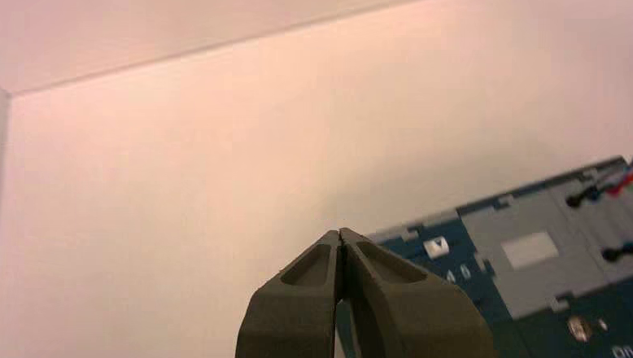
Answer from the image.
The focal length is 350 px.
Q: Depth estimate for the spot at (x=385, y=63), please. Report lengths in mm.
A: Close to 537 millimeters.
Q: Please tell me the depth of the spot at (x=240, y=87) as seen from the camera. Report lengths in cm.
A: The depth is 52.3 centimeters.
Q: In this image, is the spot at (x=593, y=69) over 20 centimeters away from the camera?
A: Yes.
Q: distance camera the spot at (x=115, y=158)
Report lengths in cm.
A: It's about 47.0 centimeters away.
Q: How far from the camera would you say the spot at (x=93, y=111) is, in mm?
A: Around 507 millimeters.
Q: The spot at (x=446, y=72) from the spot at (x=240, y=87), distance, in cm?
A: roughly 30.7 centimeters
